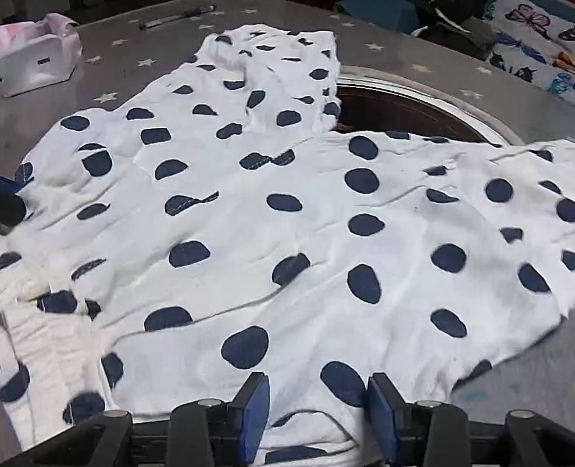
The distance from the surface at 15,210 to the surface at 567,42 is 195.5 centimeters.
The distance from the surface at 294,285 to the surface at 376,147 is 16.4 centimeters.
The distance from the surface at 432,245 to the surface at 326,406 is 12.1 centimeters.
Of the surface at 376,147 and the surface at 432,245, the camera is farther from the surface at 376,147.
Out of the surface at 15,210 and the surface at 326,406, closest to the camera is the surface at 326,406.
Between the surface at 567,42 and the surface at 294,285, the one that lies farther from the camera is the surface at 567,42.
